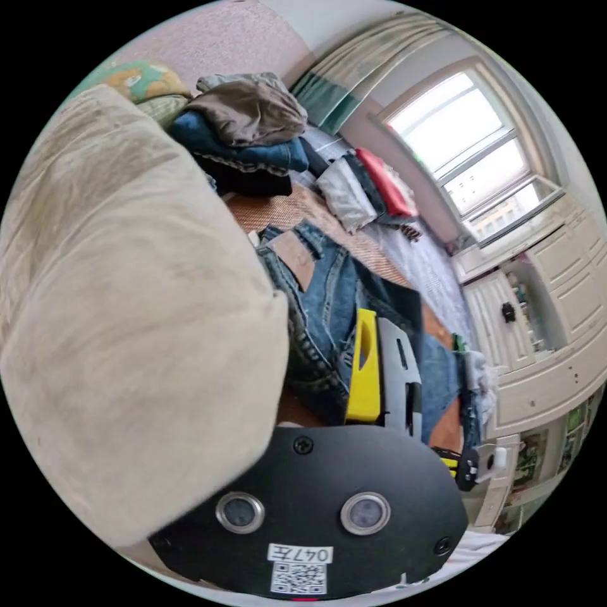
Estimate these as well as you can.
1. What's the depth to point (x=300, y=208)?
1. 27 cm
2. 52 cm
2.
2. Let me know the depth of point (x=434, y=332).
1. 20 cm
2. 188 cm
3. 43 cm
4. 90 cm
4.
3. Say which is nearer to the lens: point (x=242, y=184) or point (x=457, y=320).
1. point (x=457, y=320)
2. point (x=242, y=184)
2.
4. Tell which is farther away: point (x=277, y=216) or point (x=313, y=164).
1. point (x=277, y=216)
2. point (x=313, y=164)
2.
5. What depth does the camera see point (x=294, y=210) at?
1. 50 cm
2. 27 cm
1.
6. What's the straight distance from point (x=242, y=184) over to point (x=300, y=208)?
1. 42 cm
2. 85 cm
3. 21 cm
3.
